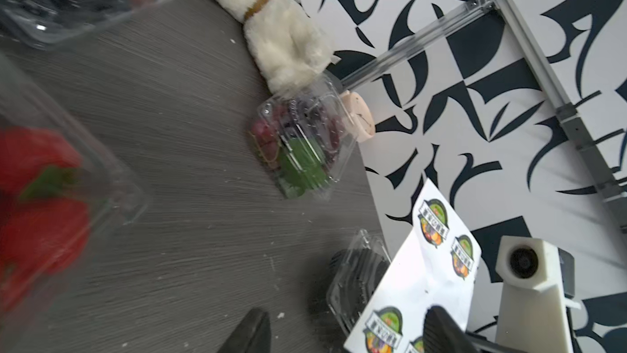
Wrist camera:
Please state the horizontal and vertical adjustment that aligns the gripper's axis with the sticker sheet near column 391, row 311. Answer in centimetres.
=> right by 2.4, down by 4.0
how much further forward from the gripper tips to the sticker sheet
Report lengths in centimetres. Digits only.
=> 3.5
